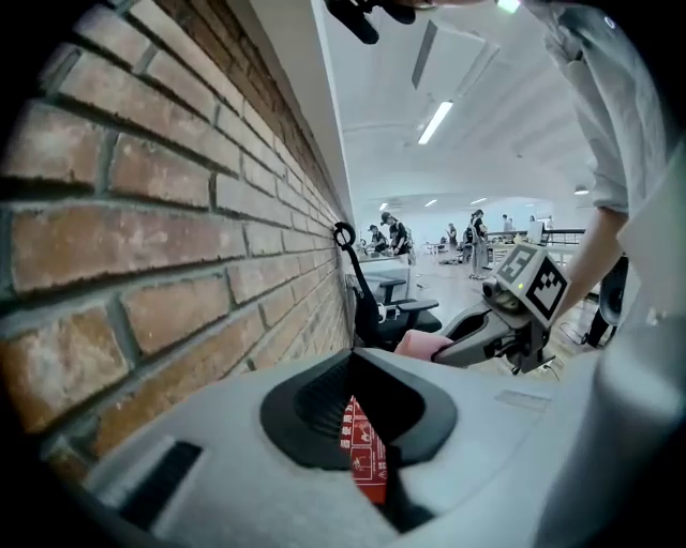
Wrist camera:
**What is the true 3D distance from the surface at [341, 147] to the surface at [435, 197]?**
Best guess: 4.23 m.

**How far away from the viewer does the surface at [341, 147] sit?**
I'd estimate 0.60 m.

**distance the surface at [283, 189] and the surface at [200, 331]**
About 0.34 m, straight-line.

